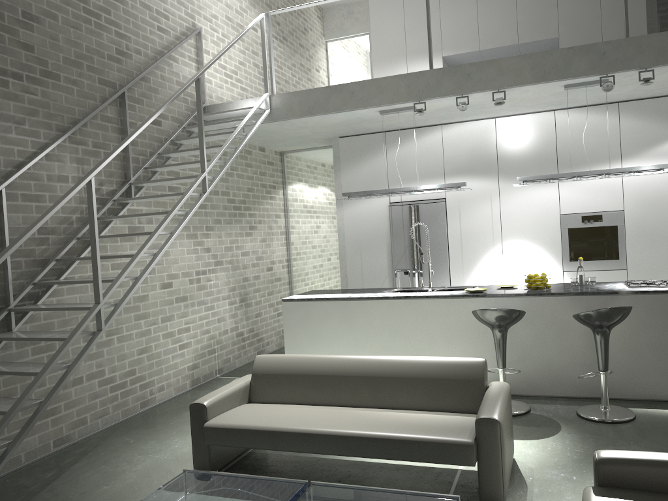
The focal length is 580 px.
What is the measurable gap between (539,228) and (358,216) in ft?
7.74

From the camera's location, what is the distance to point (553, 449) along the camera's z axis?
4.14m

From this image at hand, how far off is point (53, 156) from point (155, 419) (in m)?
2.55

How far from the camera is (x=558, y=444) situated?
4.23 meters

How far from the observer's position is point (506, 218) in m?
7.27

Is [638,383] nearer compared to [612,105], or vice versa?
[638,383]

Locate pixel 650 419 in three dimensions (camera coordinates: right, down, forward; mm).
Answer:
(2530, 1355, 4632)

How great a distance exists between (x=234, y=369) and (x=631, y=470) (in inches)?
216

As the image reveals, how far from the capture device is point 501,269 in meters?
7.32

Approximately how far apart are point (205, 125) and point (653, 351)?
499 centimetres

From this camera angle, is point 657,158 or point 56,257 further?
point 657,158

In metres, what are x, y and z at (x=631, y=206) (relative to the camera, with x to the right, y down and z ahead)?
(3.49, -0.52, 6.77)

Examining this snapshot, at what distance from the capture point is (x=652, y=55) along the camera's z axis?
532cm

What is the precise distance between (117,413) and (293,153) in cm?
486

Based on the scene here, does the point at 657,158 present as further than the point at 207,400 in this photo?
Yes

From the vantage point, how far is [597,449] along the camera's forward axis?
4103mm

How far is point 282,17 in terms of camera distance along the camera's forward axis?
30.6 feet

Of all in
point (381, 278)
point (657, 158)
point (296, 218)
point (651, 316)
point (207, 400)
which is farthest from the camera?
point (296, 218)

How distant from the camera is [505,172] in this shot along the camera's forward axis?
286 inches

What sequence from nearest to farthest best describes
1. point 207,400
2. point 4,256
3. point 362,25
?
1. point 4,256
2. point 207,400
3. point 362,25

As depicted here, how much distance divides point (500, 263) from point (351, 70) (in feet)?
17.9

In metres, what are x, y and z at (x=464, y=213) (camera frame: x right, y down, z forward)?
(1.68, -0.47, 7.45)

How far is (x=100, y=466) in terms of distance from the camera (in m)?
4.35
